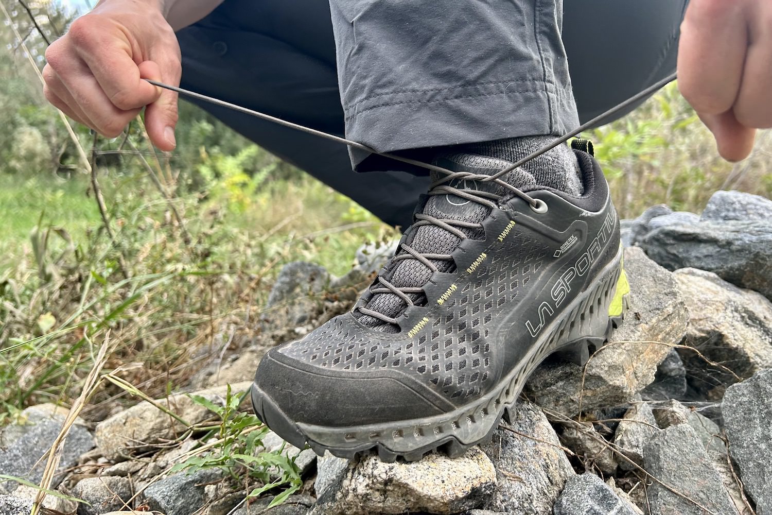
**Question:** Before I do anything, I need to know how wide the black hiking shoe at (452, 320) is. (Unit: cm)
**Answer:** Approx. 10.5cm.

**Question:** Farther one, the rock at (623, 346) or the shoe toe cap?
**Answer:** The rock.

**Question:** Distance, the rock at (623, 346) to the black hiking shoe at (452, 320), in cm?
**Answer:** Approx. 13.3cm.

